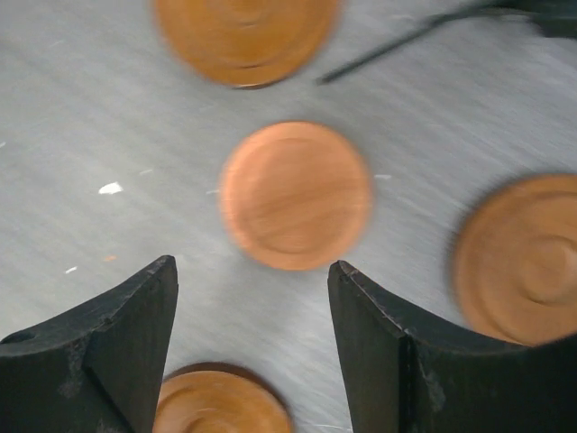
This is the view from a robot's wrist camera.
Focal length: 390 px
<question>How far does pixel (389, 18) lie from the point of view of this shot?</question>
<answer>About 22.6 centimeters from the camera.</answer>
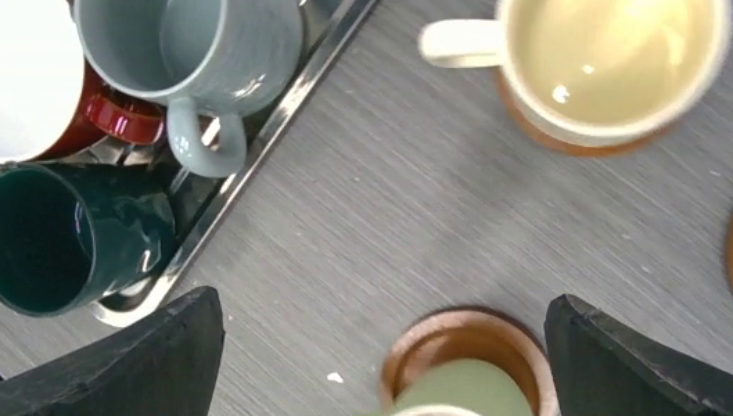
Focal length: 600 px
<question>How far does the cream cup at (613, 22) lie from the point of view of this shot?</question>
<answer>About 26.5 centimeters from the camera.</answer>
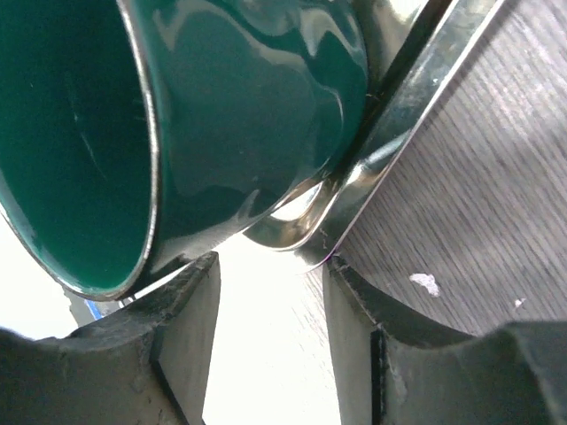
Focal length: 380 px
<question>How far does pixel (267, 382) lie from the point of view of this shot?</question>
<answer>About 19.7 centimeters from the camera.</answer>
